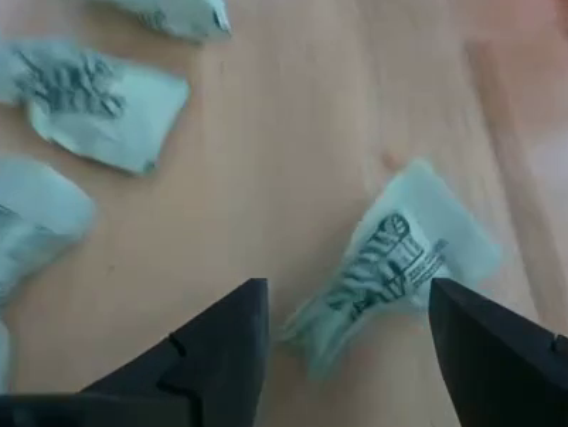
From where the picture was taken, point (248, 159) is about 13 cm away.
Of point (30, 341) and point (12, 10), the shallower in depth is point (30, 341).
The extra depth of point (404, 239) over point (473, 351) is 3 cm.
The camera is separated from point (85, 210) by 11 cm.
